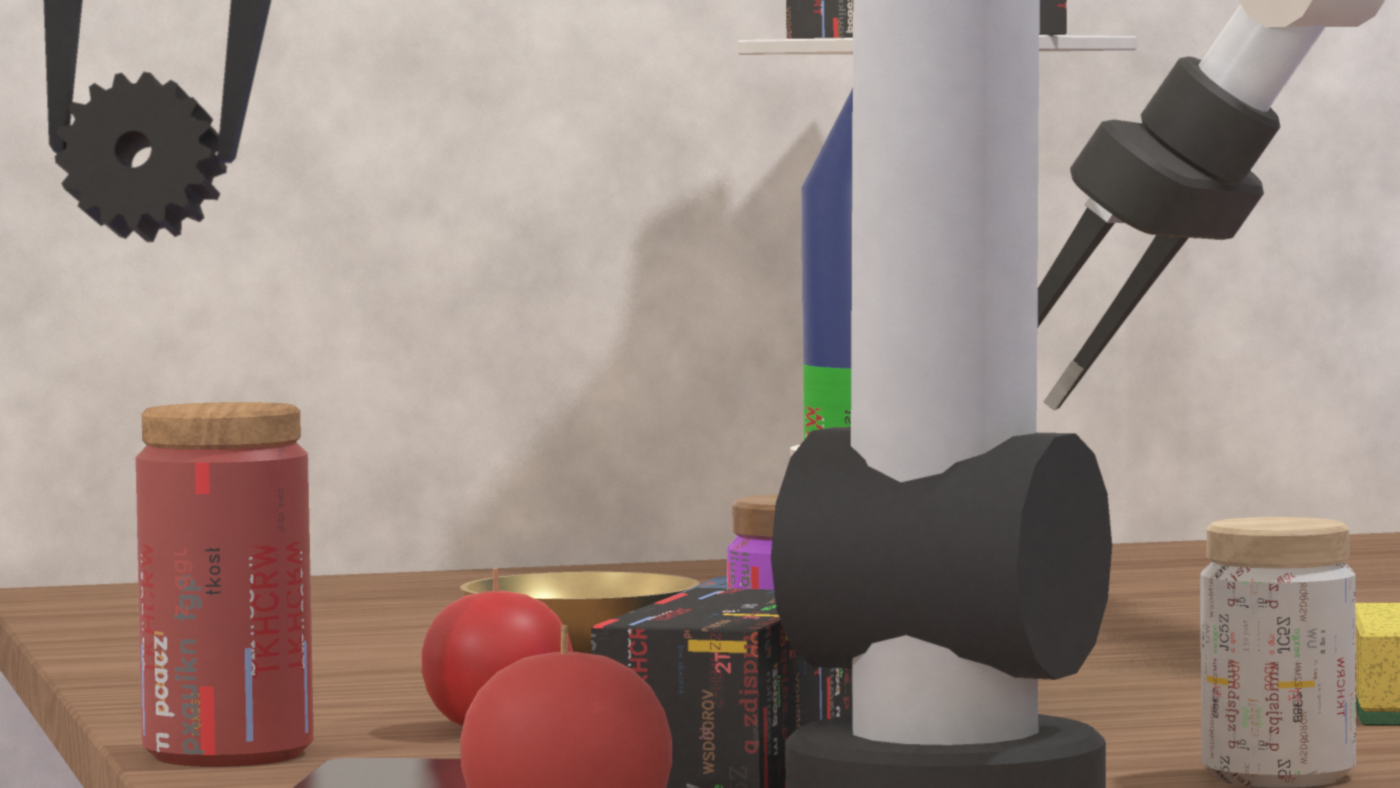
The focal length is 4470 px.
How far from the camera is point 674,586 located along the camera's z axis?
7.283 ft

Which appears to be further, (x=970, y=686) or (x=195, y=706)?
(x=195, y=706)

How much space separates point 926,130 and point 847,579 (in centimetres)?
16.8

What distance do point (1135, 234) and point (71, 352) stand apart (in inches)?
24.99

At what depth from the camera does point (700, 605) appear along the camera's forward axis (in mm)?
1767

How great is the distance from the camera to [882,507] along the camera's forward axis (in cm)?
164.3

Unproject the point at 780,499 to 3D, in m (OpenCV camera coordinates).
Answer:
(0.030, 0.039, 1.663)

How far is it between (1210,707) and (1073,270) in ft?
1.655

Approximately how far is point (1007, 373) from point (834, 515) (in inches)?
3.25

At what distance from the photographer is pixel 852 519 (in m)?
1.647

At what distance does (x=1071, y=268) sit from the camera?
2.235m

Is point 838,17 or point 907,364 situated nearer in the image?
point 907,364

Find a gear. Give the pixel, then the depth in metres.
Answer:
(116,144), 1.193 metres

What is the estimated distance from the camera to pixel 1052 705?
6.541 ft

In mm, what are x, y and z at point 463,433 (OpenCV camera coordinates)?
(-136, 23, 2573)

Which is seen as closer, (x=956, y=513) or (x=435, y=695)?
(x=956, y=513)

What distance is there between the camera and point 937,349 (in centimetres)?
164.1

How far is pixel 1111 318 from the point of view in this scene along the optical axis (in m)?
2.347
